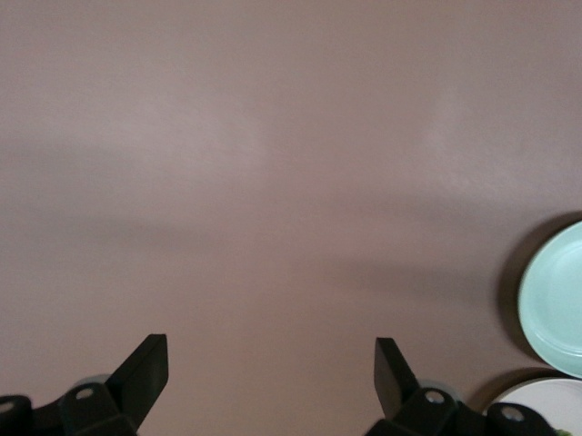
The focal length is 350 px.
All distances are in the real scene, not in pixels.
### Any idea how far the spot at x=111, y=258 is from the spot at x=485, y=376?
494 mm.

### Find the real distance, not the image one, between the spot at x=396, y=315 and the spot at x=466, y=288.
90 mm.

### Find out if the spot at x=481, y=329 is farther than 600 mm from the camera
No.

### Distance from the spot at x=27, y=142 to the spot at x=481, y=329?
603 mm.

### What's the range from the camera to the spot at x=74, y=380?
470 mm.

